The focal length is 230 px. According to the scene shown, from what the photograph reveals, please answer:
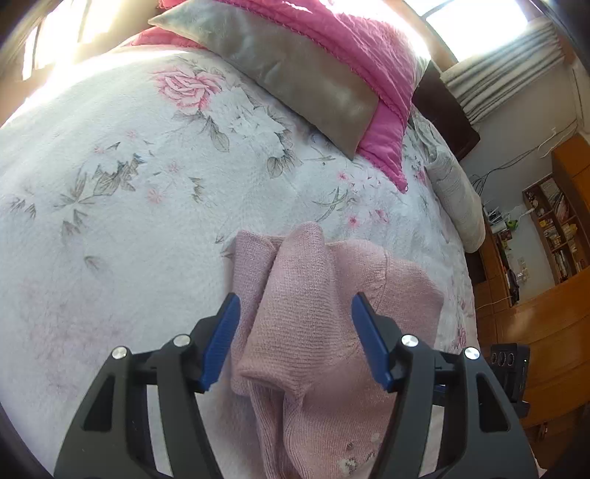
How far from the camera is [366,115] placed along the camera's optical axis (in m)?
0.406

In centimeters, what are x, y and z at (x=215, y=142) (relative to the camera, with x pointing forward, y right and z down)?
(22.5, -9.1, -11.1)

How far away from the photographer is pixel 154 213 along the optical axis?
155 millimetres

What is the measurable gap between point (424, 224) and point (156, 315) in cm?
58.6

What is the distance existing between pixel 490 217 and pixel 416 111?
1.625 meters

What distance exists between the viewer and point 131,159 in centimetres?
14.5

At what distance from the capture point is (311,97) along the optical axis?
0.339 metres

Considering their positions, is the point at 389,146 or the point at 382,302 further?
the point at 389,146

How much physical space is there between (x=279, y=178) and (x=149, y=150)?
0.167 meters

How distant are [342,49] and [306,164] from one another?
0.280 meters

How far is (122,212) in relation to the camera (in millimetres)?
133

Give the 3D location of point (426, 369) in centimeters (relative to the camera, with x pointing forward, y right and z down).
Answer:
(5.7, 4.3, 4.2)

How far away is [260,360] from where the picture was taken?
0.137 meters

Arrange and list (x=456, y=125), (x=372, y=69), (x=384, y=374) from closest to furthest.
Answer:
1. (x=384, y=374)
2. (x=372, y=69)
3. (x=456, y=125)

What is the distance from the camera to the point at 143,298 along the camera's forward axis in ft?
0.426

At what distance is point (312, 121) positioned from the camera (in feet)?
1.205

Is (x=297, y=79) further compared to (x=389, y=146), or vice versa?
(x=389, y=146)
